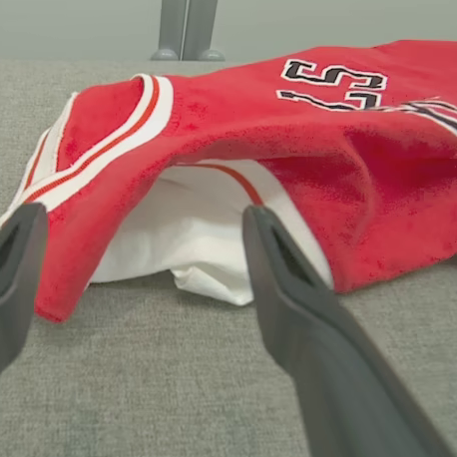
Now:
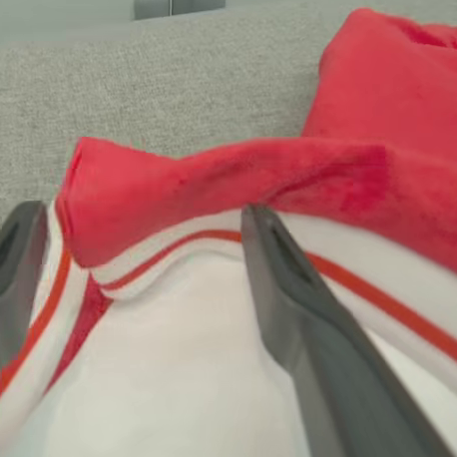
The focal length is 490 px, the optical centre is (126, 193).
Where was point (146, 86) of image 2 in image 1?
hidden
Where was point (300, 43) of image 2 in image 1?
hidden
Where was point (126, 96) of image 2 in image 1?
hidden
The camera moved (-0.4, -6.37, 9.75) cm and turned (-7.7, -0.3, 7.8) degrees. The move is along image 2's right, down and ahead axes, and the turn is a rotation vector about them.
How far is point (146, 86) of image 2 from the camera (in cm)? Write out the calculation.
Same point in image 1: hidden, so can't triangulate
Depth: about 20.7 cm
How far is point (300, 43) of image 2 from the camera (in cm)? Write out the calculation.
Same point in image 1: hidden, so can't triangulate
Depth: about 22.3 cm
